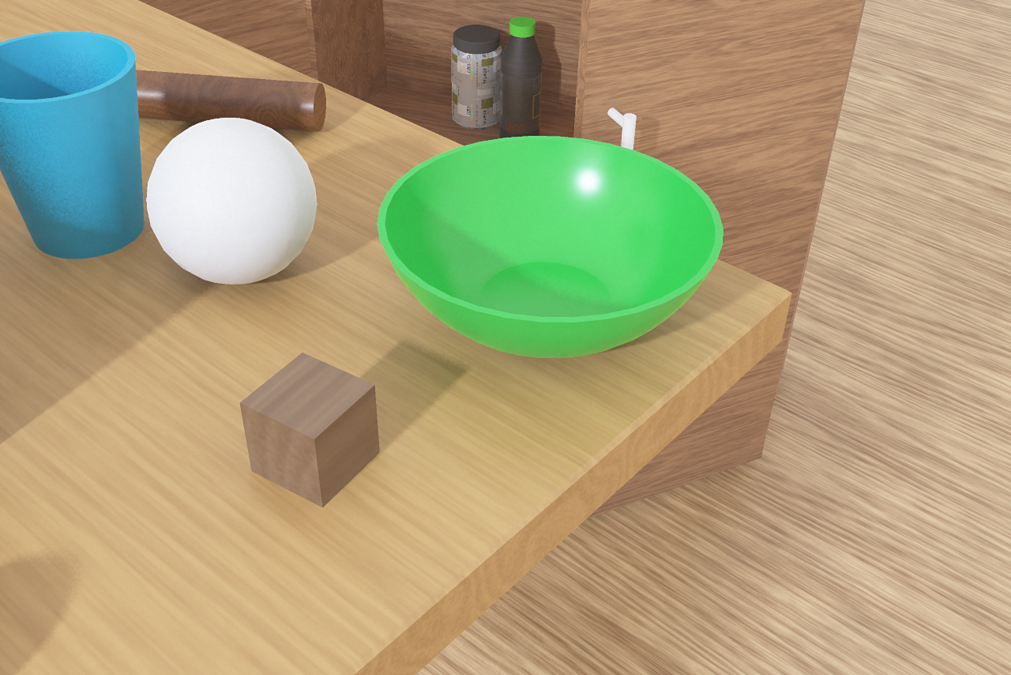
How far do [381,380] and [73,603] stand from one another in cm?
13.6

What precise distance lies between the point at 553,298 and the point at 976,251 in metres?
1.517

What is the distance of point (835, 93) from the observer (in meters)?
1.090

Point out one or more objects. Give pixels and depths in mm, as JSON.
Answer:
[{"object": "cup", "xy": [72, 141], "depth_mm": 446}, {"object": "block", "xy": [311, 428], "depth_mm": 358}]

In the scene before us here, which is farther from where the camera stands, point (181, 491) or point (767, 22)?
point (767, 22)

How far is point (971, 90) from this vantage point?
7.376 ft

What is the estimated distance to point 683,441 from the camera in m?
1.310

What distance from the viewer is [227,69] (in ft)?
2.096

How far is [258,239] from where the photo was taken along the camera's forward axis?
0.437 metres

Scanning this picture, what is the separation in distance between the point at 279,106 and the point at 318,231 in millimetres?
94

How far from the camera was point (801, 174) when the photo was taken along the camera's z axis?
1.135 m

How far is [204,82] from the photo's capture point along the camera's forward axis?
0.569 meters

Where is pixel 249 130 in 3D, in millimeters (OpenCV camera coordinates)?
(-101, -82, 442)

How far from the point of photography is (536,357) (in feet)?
1.383

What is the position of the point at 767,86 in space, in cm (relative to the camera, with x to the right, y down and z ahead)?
(24.6, -23.5, 104.6)

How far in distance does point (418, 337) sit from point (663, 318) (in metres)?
0.101

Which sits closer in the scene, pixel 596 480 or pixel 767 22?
pixel 596 480

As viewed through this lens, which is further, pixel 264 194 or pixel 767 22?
pixel 767 22
